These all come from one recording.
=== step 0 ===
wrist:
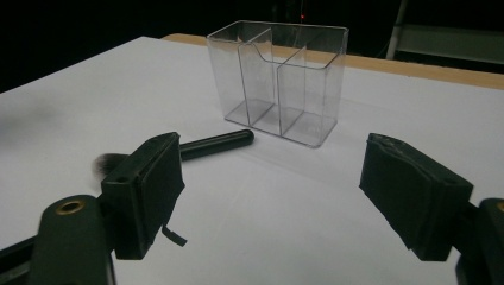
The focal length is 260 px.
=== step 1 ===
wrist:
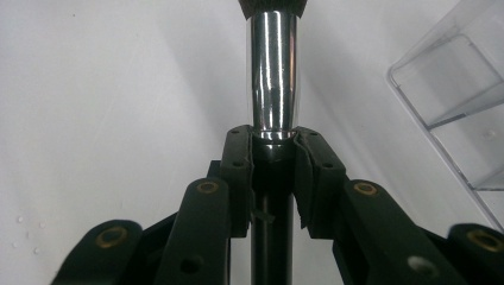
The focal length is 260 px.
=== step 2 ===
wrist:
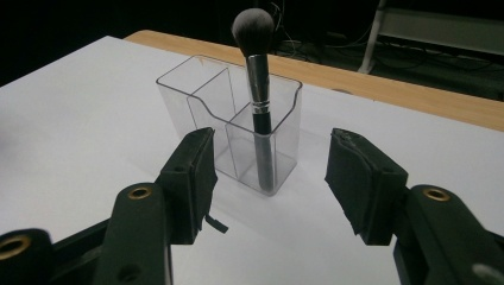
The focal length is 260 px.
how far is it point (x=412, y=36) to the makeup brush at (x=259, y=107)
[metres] about 1.56m
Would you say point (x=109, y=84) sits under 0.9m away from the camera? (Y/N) Y
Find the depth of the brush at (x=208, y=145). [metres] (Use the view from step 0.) about 0.27m
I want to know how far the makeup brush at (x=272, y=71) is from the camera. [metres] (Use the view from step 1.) about 0.10m
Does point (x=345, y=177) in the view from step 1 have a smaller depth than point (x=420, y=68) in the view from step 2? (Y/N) Y
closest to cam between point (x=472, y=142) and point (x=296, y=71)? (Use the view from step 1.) point (x=296, y=71)
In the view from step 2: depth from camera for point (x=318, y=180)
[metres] about 0.27m
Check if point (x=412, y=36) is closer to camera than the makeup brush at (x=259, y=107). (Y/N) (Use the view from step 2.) N
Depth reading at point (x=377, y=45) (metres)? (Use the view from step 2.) about 1.89m
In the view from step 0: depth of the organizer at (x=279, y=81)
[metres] about 0.23m
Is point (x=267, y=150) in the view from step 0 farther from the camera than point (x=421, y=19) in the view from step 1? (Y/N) Y
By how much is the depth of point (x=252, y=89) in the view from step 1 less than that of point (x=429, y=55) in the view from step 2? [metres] 1.67m
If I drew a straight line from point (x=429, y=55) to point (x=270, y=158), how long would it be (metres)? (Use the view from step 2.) about 2.06m
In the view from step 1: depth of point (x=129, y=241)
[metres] about 0.06m
